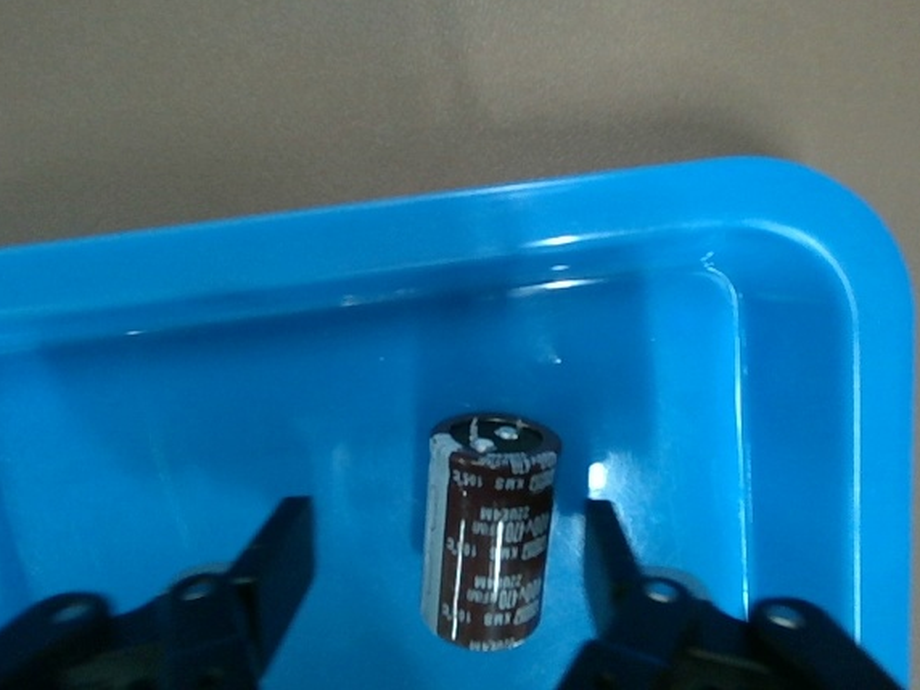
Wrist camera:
For alignment with the capacitor at (x=492, y=460), the direction of travel is right.
In the wrist camera frame, the gripper points at the capacitor at (x=492, y=460) by going up.
